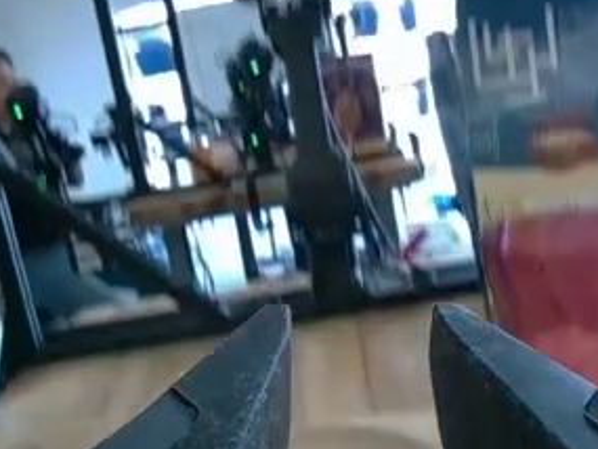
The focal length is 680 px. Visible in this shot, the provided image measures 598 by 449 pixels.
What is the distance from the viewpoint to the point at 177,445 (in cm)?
6.4

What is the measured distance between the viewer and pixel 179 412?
7.1 centimetres

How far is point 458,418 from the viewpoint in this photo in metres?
0.091

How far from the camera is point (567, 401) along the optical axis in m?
0.072

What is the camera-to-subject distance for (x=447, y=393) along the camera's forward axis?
0.311 feet

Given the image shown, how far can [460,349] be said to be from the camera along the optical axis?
8.9 cm

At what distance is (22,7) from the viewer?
128.92 inches
